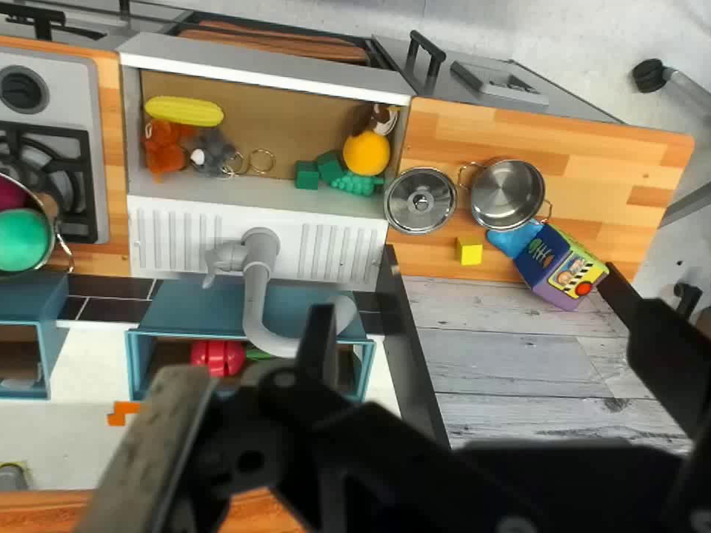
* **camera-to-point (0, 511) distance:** 0.369 m
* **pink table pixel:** can't see any pink table
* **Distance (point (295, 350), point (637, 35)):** 1.237 m
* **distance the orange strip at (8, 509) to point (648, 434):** 0.572 m
